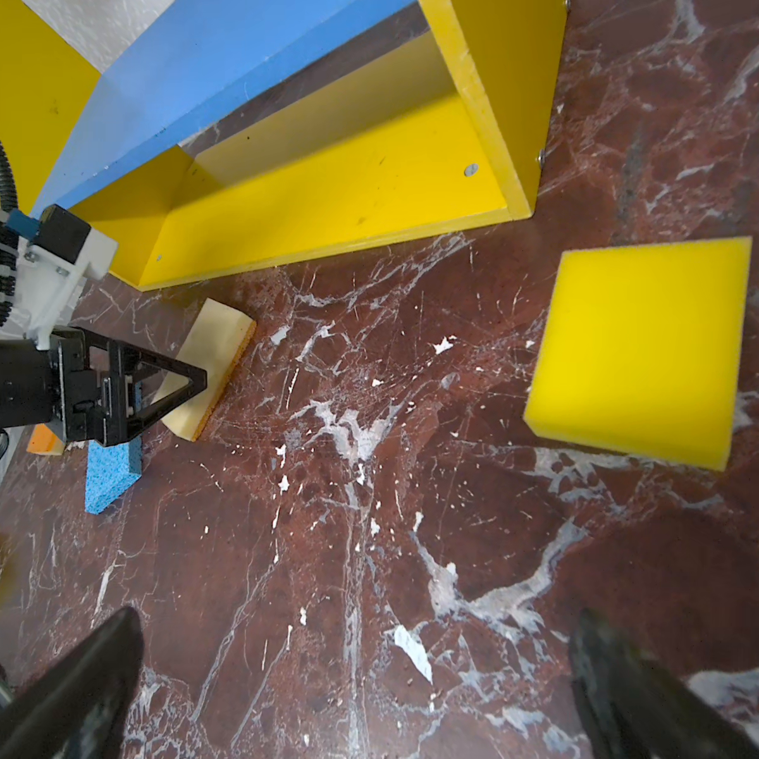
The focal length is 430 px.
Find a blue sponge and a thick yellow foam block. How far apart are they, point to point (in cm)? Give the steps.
Blue sponge: at (115, 465), depth ≈ 42.9 cm
Thick yellow foam block: at (634, 388), depth ≈ 17.5 cm
Offset across the image ≈ 36.0 cm
Depth offset = 42.9 − 17.5 = 25.4 cm
Distance = √(offset across the image² + depth offset²) = √(36.0² + 25.4²) = 44.1 cm
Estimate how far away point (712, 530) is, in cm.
16.5
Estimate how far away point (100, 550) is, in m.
0.415
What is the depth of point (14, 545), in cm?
53.6
